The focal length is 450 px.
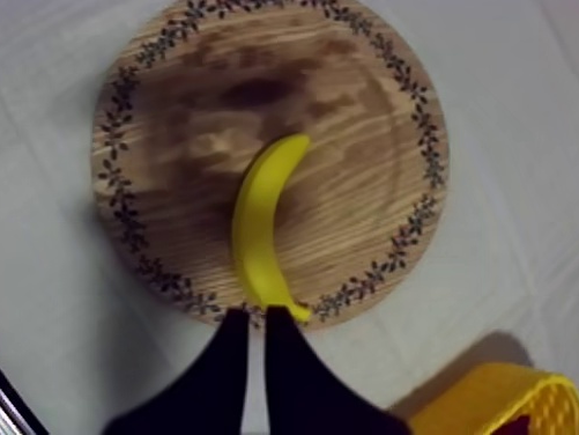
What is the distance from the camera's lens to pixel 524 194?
1.371 ft

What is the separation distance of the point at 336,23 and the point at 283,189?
15.3cm

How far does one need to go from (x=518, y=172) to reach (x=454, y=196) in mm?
85

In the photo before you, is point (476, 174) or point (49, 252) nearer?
point (49, 252)

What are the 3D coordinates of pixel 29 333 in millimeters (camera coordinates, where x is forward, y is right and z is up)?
(324, -219, -99)

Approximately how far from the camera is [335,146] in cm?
37.2

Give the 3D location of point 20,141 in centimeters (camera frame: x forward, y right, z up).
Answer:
(31.8, -22.1, 6.3)

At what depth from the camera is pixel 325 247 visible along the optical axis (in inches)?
14.61

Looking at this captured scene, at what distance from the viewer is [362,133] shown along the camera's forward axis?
37.7 centimetres

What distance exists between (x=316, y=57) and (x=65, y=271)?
0.275m

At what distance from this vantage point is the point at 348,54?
0.370 metres

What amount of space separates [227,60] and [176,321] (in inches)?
8.54

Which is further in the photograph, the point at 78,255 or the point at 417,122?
the point at 417,122

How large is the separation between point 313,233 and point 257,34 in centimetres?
17.3

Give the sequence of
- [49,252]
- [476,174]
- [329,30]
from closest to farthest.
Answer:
1. [49,252]
2. [329,30]
3. [476,174]

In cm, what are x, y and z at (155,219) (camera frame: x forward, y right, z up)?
(34.0, -10.4, -0.1)

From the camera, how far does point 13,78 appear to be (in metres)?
0.314

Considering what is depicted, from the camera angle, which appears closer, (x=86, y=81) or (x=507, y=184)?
(x=86, y=81)

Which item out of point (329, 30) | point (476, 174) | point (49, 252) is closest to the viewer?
point (49, 252)

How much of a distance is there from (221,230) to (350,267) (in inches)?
4.37

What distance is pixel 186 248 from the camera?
346mm

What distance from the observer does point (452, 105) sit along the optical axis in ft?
1.299

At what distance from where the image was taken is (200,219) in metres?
0.350
